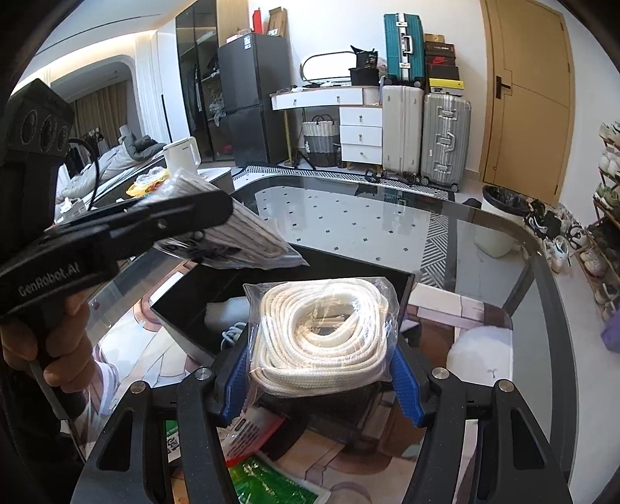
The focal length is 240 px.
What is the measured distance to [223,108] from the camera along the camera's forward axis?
6.477ft

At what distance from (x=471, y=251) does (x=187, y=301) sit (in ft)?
1.241

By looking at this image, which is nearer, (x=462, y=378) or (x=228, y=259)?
(x=228, y=259)

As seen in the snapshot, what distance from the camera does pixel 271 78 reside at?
5.489ft

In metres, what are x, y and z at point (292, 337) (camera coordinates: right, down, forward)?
(-0.013, 0.030, 0.100)

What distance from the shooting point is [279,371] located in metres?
0.088

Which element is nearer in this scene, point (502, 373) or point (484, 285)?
point (502, 373)

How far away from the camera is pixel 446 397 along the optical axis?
0.062 m

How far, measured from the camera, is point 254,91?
65.24 inches

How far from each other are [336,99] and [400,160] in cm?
70.3

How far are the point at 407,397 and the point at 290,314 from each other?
2.51 inches

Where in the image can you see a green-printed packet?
(271, 485)

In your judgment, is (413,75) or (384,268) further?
(413,75)

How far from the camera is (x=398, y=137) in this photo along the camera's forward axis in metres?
1.507

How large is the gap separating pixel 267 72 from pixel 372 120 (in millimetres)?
1125

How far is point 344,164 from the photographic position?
75.91 inches

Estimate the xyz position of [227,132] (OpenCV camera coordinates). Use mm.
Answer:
(-1039, -1500, 2162)

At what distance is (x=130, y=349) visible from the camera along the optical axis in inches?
7.87
